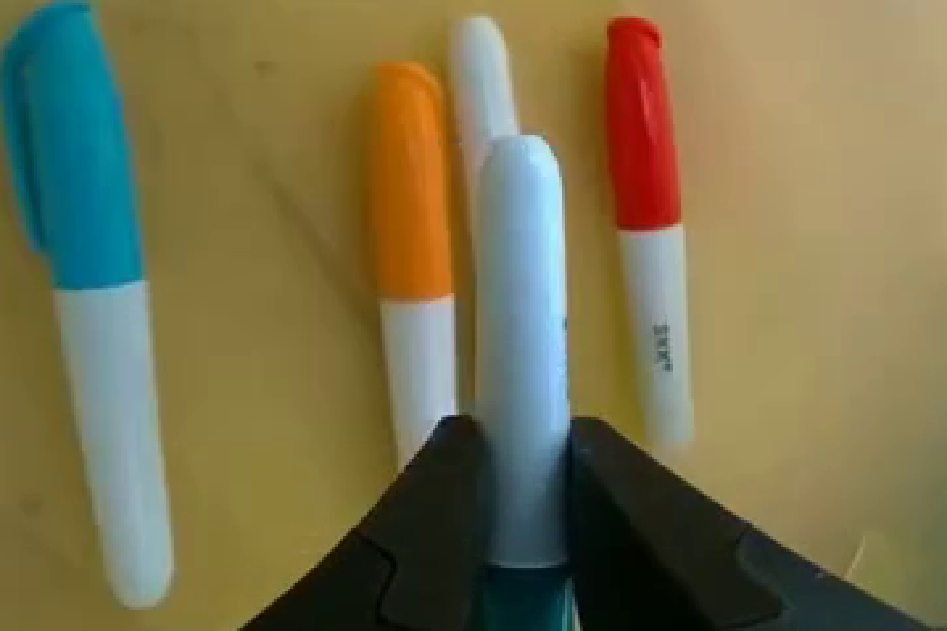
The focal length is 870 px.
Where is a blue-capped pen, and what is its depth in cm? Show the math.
Location: (88, 286)
Endpoints: (41, 6), (150, 606)
Apparent size = √((150 − 41)² + (606 − 6)²) = 610 px
Real size ≈ 9.0 cm
Depth = focal length × real size / apparent size = 870 × 9.0 / 610 = 12.8 cm
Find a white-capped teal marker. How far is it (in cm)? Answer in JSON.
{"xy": [515, 352], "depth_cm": 10.0}
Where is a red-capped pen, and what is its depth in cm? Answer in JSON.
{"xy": [644, 223], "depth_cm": 16.4}
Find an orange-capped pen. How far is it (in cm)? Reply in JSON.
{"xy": [404, 246], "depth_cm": 14.0}
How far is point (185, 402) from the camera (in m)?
0.142
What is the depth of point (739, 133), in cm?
18.5
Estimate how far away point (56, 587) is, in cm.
13.8
